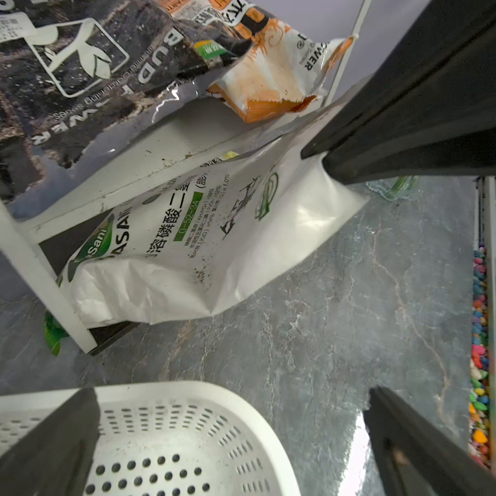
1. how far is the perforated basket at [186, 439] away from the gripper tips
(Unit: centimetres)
Around 18.8 centimetres to the perforated basket at [186, 439].
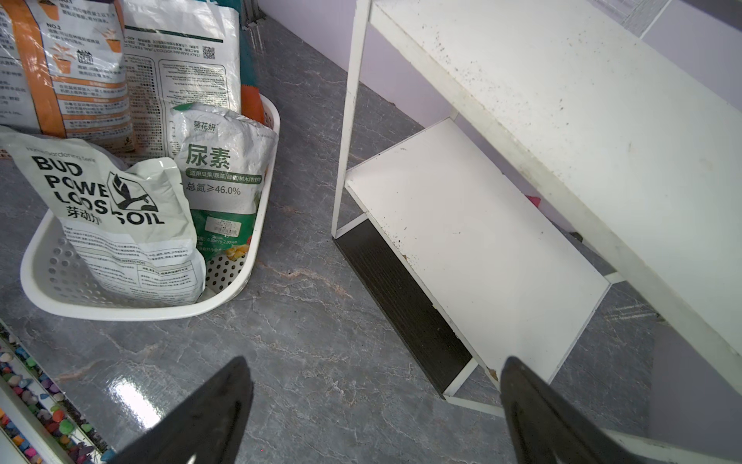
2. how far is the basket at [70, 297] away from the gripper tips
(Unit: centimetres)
Around 39.9 centimetres to the basket at [70, 297].
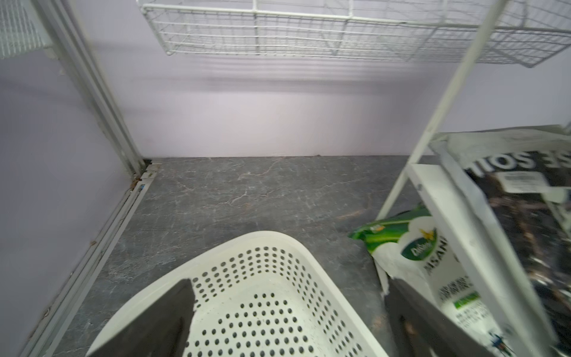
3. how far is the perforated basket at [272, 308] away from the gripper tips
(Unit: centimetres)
Around 22.7 centimetres to the perforated basket at [272, 308].
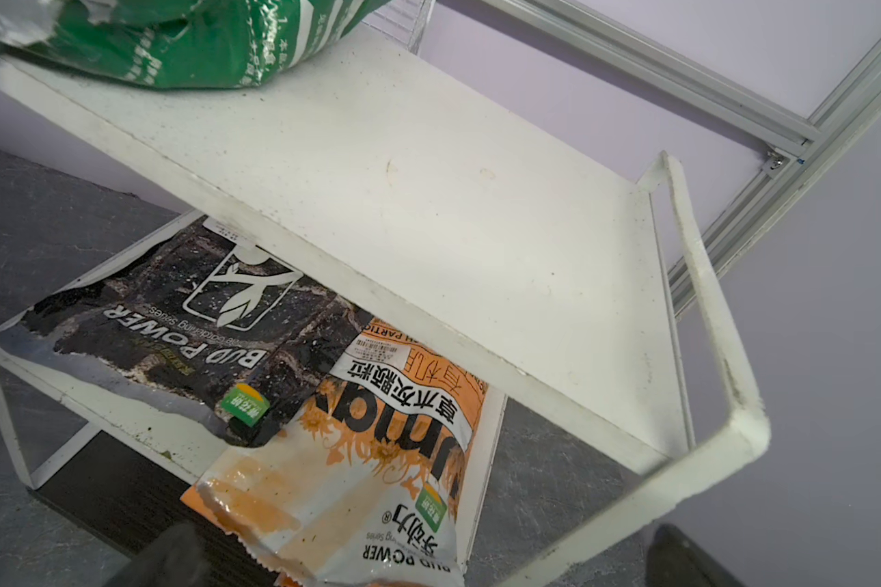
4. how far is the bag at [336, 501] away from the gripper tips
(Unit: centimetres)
Around 14.8 centimetres to the bag at [336, 501].
